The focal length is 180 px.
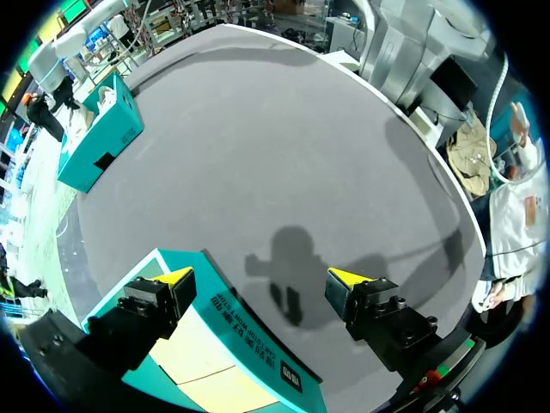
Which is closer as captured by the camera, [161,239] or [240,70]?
[161,239]

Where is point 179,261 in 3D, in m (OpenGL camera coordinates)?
(-0.118, -0.073, -0.209)

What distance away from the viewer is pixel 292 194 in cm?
33.2

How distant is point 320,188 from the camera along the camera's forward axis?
33.3 cm

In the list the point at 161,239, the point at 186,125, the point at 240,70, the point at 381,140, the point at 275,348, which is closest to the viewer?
the point at 275,348

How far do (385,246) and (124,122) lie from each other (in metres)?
0.686

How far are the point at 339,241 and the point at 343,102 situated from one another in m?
0.350

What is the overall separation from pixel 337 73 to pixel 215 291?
645 mm

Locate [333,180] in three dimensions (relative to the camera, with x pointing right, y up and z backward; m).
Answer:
(0.125, 0.050, -0.336)

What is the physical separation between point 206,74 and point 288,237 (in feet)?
1.820

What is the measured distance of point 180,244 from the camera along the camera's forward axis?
316 millimetres

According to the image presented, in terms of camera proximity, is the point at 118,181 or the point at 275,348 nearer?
the point at 275,348

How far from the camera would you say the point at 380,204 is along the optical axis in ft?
1.047

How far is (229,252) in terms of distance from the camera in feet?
1.018

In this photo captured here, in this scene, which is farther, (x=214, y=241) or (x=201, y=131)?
(x=201, y=131)

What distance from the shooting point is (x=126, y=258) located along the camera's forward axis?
0.311 m

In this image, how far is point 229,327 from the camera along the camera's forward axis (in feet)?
0.615

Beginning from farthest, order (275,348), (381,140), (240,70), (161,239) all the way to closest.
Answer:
(240,70) > (381,140) > (161,239) > (275,348)

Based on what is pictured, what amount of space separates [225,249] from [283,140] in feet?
0.801

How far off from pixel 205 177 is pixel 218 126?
133 mm

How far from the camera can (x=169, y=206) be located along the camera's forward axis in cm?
33.7

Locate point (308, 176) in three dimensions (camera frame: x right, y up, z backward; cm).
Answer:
(7.4, 5.6, -34.0)

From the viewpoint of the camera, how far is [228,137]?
1.225 ft
